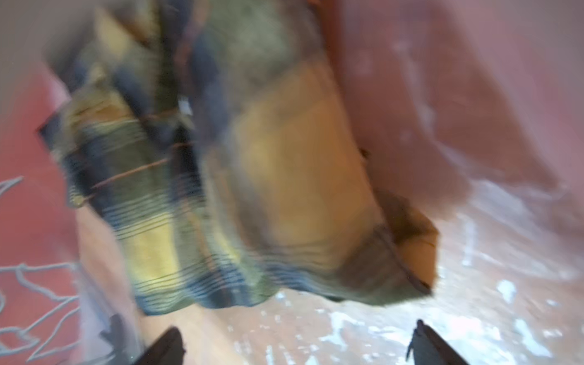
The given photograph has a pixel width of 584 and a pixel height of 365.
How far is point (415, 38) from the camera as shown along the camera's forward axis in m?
0.138

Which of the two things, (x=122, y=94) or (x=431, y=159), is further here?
(x=122, y=94)

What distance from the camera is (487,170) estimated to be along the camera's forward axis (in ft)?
0.406

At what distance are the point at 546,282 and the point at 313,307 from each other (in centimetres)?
13.3

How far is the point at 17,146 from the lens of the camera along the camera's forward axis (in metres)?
0.498

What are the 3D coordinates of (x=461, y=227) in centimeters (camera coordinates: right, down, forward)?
(8.3, 2.0, 13.3)

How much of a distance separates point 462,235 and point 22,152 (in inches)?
26.47

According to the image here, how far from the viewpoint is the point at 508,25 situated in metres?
0.114

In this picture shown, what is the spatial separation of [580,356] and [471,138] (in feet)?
0.307

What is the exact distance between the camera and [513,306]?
0.402ft

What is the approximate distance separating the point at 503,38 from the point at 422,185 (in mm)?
68

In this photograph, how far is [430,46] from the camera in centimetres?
13.4

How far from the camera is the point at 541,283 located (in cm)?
11.5

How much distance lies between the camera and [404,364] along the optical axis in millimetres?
159

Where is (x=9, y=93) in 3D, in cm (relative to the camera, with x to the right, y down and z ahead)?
(-47.5, -13.9, 48.4)

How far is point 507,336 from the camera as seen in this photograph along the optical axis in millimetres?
125

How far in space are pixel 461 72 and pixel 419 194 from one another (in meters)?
0.057

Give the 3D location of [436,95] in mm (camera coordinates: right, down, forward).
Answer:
(71, -39, 134)

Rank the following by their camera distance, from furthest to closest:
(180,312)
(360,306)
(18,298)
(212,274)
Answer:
(18,298) → (180,312) → (212,274) → (360,306)

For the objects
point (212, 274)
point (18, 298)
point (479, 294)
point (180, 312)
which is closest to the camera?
point (479, 294)

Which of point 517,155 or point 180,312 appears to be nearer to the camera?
point 517,155

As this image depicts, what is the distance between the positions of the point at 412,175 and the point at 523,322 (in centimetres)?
7.8

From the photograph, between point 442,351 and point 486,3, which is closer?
point 442,351
